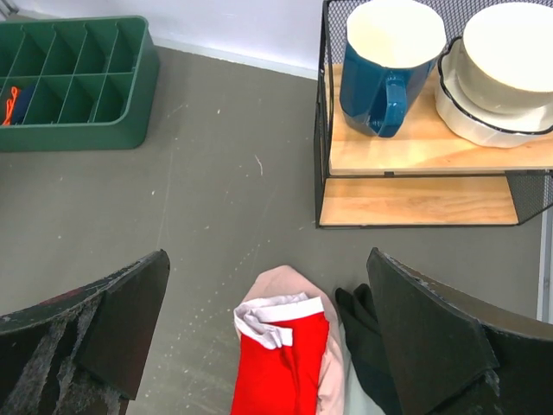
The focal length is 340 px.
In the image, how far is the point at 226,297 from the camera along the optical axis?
0.483m

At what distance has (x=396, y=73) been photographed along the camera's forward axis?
272 mm

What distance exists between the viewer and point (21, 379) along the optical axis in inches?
2.42

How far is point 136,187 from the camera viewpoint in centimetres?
56.2

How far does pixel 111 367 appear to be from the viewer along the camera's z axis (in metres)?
0.095

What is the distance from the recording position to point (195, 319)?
0.473 metres

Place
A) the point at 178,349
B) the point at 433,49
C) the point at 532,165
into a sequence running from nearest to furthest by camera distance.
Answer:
the point at 433,49, the point at 532,165, the point at 178,349

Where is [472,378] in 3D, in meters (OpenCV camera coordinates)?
(0.043, 0.036, 0.073)

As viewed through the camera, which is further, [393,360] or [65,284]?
[65,284]

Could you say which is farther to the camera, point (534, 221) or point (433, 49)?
point (534, 221)

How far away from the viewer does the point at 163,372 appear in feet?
1.472

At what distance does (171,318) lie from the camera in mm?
476

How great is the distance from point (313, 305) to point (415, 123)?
0.813ft

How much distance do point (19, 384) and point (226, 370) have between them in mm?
424

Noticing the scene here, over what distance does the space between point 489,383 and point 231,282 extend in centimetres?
44.3

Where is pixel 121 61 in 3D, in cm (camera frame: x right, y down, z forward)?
(-28.5, -27.3, 61.6)

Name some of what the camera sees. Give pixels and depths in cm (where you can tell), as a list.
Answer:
- white bowl (505,70): 30.6 cm
- wire rack (415,203)
- black garment (363,338): 41.0 cm
- blue mug (384,70): 27.3 cm
- pink cloth (285,280): 47.4 cm
- underwear (281,367): 40.5 cm

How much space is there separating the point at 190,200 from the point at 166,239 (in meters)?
0.074
